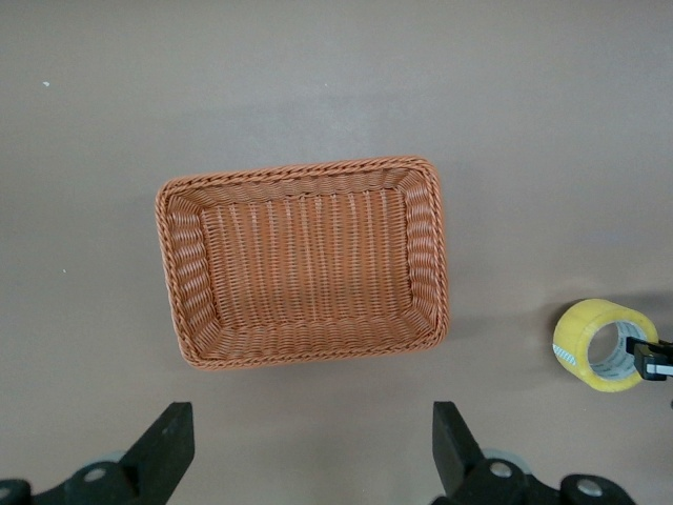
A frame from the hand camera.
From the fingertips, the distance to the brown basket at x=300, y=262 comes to 40 cm.
